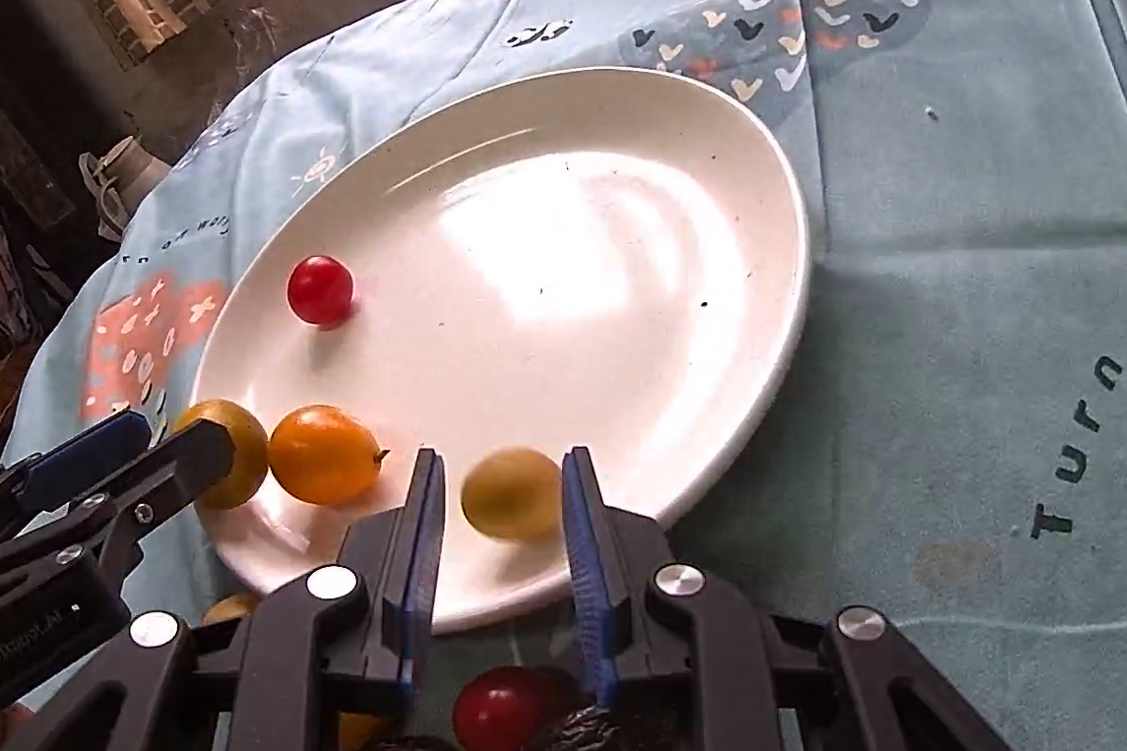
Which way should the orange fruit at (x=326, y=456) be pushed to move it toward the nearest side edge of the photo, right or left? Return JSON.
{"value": "left"}

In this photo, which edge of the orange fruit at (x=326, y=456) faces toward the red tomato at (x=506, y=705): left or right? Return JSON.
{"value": "right"}

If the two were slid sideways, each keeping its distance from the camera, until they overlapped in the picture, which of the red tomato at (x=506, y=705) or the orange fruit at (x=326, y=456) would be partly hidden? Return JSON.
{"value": "the orange fruit"}

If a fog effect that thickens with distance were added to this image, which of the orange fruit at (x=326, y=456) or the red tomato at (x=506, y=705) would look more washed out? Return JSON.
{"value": "the orange fruit"}

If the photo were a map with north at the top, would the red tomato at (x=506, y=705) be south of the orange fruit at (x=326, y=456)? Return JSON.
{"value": "yes"}

